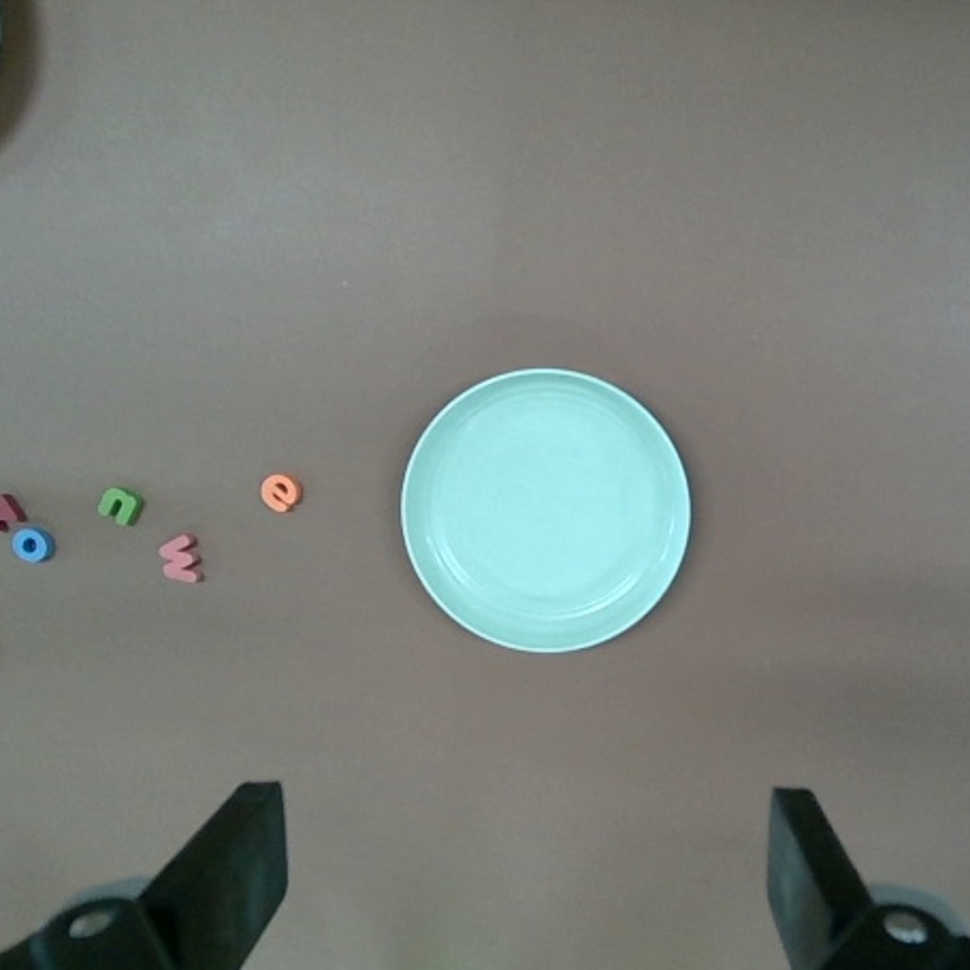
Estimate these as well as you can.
### In the gripper frame, how far must I translate up or down so I'm aligned with the round mint-green plate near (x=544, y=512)?
The gripper's vertical error to the round mint-green plate, expressed in its own frame, is 0.6 cm up.

### How far must the end effector move forward until its tips are level with the round mint-green plate?
Along where the gripper points, the separation between its tips and the round mint-green plate is 42.8 cm.

